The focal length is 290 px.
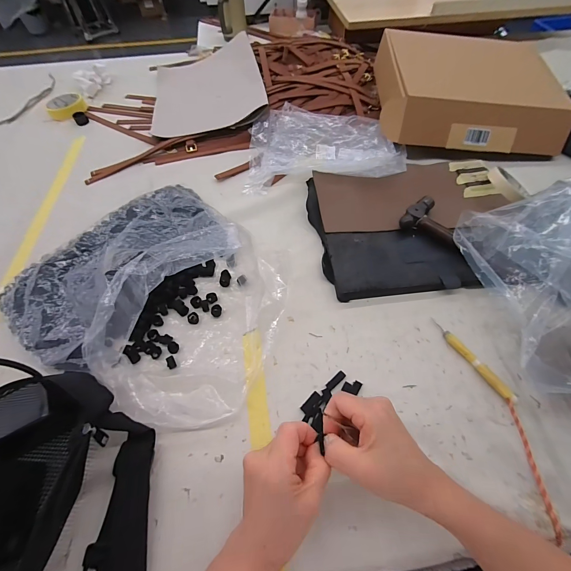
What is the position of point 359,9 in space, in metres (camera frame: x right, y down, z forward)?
(0.302, -1.120, 1.181)

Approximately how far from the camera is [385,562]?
0.920 ft

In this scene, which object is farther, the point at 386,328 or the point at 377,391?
the point at 386,328

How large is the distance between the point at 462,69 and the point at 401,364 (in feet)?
2.48

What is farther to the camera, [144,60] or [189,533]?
[144,60]

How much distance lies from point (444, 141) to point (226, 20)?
0.86 meters

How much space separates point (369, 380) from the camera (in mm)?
369

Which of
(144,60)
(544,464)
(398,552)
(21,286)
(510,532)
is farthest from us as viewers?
(144,60)

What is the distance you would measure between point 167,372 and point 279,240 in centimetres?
25.9

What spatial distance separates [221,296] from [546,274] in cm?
44.9

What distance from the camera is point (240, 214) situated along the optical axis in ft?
1.73

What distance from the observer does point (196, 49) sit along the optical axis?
0.93m

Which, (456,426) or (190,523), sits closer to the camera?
(190,523)

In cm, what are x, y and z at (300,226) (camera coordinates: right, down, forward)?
(2.6, -10.2, 50.7)

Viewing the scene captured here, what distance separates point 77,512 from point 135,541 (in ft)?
0.24

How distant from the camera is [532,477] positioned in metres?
0.31

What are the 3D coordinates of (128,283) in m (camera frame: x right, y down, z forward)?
(-0.173, -0.002, 0.321)

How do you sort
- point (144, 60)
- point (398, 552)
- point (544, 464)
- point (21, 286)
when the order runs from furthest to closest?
point (144, 60)
point (21, 286)
point (544, 464)
point (398, 552)

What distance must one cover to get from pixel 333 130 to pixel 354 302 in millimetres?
414

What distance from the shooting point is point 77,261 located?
43.4 cm

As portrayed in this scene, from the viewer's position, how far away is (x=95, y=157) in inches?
24.99

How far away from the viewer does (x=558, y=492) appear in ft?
1.01

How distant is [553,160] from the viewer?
2.084 ft
